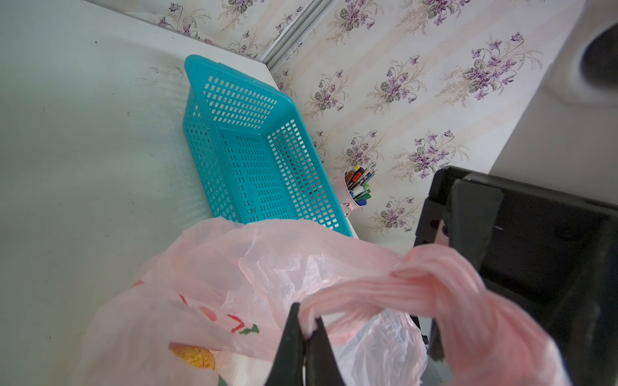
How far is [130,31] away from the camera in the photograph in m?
0.373

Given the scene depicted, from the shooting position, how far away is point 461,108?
1.948 feet

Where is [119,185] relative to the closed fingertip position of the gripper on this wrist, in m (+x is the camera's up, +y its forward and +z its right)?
(0.056, 0.172, -0.229)

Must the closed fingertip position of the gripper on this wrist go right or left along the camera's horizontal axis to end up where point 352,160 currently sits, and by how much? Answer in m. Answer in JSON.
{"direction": "right", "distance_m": 0.165}

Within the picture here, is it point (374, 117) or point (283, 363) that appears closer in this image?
point (283, 363)

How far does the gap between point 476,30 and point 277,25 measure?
53.7 cm

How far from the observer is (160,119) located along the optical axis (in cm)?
34.8

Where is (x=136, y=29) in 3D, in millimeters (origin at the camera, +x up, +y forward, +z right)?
(267, 383, -299)

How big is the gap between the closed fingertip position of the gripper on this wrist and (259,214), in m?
0.339

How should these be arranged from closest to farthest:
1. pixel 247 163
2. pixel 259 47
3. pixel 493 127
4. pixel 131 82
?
1. pixel 131 82
2. pixel 247 163
3. pixel 493 127
4. pixel 259 47

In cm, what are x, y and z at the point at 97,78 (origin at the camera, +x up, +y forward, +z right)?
(14.5, 29.9, -28.7)

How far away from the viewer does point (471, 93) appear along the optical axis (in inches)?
22.71

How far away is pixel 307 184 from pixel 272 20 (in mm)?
484

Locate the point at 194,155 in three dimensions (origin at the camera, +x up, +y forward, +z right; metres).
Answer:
(0.053, 0.353, -0.181)

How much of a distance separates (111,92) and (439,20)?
0.733 m

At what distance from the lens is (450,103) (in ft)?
1.971

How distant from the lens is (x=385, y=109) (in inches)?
26.53

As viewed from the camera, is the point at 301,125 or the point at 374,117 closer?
the point at 301,125

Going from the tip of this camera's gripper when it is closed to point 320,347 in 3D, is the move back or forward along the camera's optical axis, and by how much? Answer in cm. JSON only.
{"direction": "back", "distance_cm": 2.7}

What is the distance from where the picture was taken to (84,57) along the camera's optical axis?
11.74 inches

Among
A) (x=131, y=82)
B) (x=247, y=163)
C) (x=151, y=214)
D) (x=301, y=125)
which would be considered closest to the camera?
(x=151, y=214)

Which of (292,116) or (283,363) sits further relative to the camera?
(292,116)

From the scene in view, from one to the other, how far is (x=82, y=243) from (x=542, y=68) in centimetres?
89.7

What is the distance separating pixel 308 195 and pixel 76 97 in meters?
0.387

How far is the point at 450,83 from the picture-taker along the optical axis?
1.934 ft

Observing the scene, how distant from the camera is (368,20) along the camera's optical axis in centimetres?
63.2

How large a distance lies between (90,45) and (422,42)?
0.712 m
